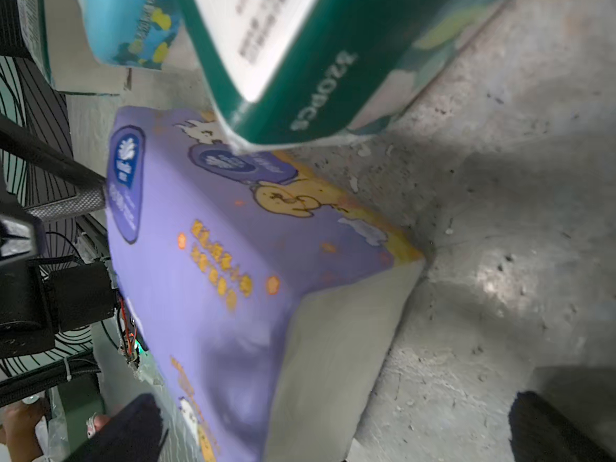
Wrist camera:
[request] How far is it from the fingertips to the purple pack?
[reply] The fingertips are 40 mm from the purple pack.
